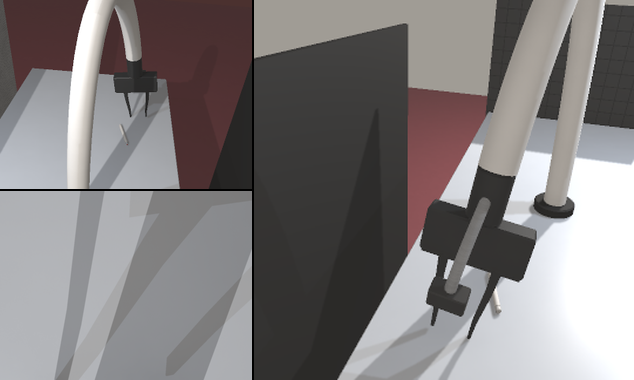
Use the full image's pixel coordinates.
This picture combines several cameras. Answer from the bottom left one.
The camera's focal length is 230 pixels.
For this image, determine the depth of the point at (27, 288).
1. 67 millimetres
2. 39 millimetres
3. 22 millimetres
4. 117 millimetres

4.

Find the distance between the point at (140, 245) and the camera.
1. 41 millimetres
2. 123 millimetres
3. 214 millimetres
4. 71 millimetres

2.

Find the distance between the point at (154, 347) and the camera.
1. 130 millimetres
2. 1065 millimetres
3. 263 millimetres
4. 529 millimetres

1.

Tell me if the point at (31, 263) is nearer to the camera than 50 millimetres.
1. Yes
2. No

2.

